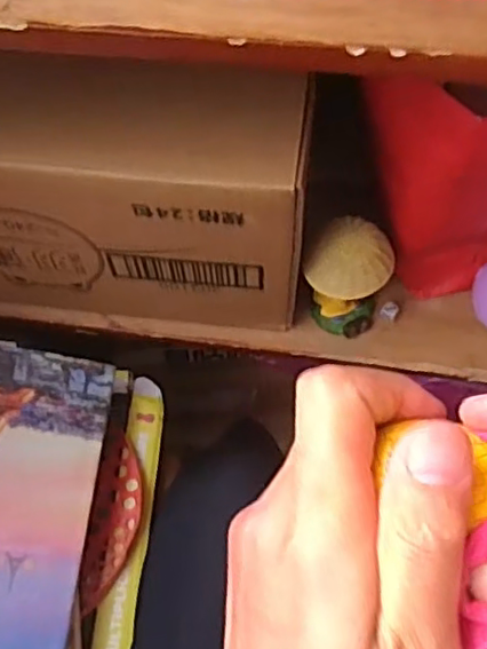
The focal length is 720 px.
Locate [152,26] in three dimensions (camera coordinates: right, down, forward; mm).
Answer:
(-39, -127, 318)

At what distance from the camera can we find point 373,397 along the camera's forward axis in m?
0.213

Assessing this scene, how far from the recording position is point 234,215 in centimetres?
44.6

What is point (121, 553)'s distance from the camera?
0.542 m

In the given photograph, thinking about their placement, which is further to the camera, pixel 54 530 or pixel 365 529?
pixel 54 530

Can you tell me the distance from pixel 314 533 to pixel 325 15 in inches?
8.70

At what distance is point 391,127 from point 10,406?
1.099ft

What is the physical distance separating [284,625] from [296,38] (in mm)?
234

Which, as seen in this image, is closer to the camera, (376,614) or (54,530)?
(376,614)

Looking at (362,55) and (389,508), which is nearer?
(389,508)

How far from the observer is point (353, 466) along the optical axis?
0.666 ft

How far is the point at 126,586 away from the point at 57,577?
5.9 centimetres

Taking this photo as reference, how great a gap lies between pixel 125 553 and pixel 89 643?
2.69 inches

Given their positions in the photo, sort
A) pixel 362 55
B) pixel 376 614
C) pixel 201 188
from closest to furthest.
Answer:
1. pixel 376 614
2. pixel 362 55
3. pixel 201 188

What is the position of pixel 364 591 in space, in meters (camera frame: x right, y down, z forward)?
(0.033, 0.073, 0.191)

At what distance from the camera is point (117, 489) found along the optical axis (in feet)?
1.852

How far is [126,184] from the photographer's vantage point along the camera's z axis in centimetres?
43.4

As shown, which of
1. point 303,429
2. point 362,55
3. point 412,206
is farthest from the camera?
point 412,206

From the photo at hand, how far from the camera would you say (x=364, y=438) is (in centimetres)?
20.8

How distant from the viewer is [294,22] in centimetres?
31.3

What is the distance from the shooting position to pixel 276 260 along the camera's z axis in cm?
49.1

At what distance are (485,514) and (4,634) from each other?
15.04 inches

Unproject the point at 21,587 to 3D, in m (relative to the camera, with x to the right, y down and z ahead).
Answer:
(-0.151, 0.180, 0.481)
